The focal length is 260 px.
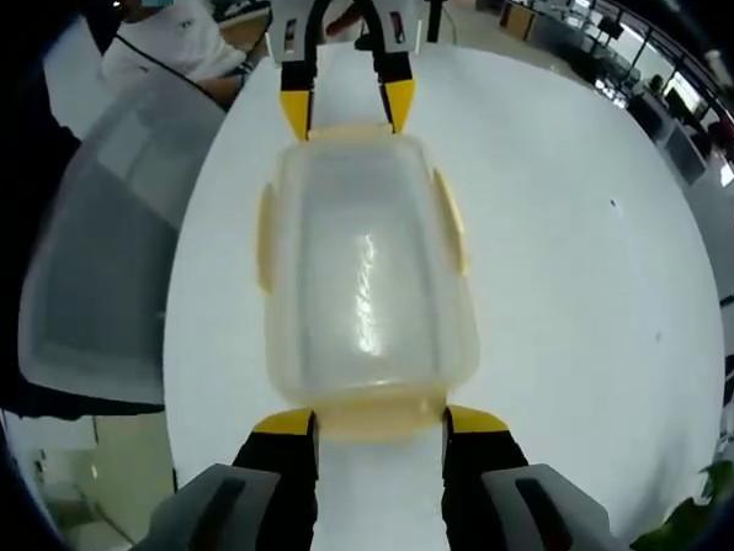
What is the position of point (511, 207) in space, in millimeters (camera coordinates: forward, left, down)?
(246, -157, -75)

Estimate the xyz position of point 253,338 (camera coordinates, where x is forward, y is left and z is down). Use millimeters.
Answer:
(209, 100, 54)

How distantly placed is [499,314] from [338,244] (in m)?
0.150

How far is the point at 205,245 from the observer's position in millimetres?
243

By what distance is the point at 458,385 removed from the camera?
186 millimetres

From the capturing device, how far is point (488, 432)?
0.075 meters

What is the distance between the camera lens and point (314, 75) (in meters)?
0.140

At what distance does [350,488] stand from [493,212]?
0.295 meters

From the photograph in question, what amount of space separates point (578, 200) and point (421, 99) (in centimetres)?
26.5

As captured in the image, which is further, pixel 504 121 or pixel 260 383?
pixel 504 121

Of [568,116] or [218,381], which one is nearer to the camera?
[218,381]

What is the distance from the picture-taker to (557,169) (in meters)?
0.271

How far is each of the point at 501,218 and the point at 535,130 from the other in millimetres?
220

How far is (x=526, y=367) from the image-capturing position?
19.0cm

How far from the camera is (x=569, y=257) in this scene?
225mm

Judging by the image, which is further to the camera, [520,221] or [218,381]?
[520,221]

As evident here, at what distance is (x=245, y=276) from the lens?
0.229 metres

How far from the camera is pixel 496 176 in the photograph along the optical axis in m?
0.262

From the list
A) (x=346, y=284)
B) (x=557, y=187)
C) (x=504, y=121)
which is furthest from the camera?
(x=504, y=121)

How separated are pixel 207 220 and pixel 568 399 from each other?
427 millimetres

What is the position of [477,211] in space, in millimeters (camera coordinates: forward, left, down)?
(245, -112, -66)

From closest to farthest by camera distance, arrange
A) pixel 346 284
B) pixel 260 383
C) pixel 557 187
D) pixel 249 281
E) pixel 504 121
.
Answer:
pixel 346 284 < pixel 260 383 < pixel 249 281 < pixel 557 187 < pixel 504 121

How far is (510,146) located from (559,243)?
151 millimetres
